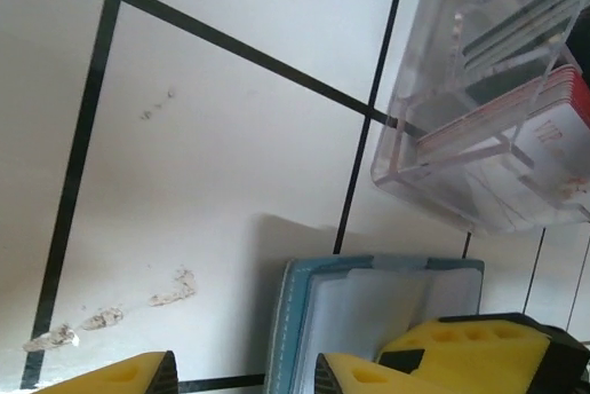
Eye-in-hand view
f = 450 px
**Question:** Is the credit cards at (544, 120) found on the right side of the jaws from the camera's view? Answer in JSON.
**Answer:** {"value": true}

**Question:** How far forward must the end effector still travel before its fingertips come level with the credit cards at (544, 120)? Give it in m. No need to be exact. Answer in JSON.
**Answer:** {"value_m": 0.08}

